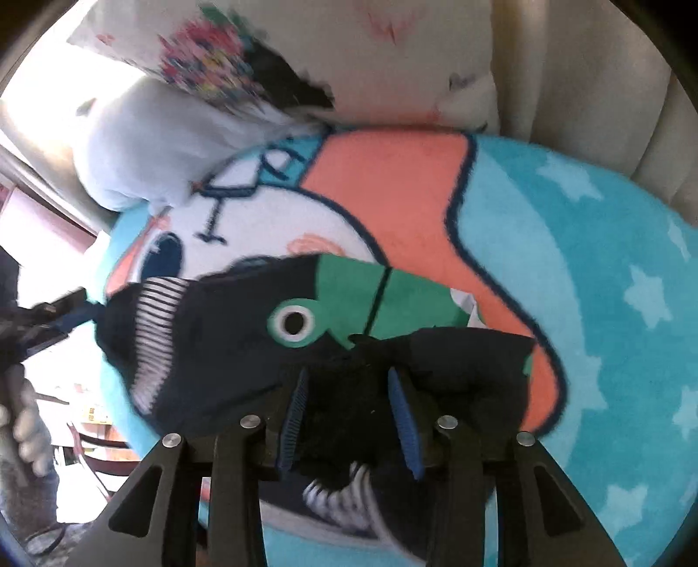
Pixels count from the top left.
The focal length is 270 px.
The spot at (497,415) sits 4.3in from the camera.
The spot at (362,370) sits 5.1in from the camera.
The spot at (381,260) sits 7.1in from the camera.
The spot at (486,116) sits 6.5in from the camera.
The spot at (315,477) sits 4.9in from the camera.
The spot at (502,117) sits 6.5in from the camera.
